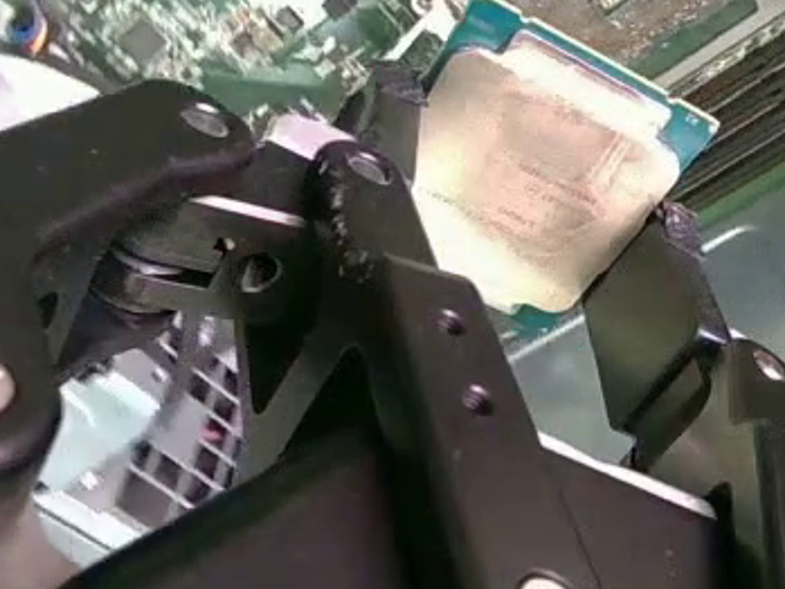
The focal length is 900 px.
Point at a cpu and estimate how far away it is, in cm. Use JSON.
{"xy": [556, 160], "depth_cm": 14.3}
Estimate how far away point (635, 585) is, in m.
0.078
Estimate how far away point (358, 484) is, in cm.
7.3
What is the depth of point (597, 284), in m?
0.156
